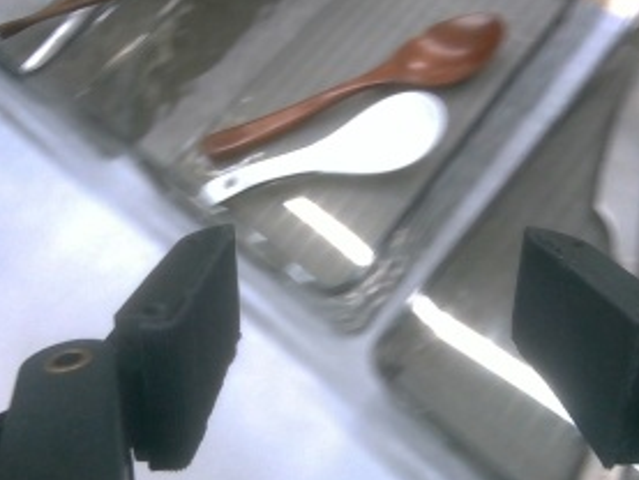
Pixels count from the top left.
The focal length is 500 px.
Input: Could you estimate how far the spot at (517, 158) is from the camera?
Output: Roughly 263mm from the viewpoint.
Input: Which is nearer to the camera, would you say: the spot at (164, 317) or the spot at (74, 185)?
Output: The spot at (164, 317) is in front.
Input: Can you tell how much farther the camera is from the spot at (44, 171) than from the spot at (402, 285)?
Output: About 61mm further away.
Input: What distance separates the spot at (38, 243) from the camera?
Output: The depth is 288mm.
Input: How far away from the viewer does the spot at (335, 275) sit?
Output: The camera is 253mm from the spot at (335, 275).
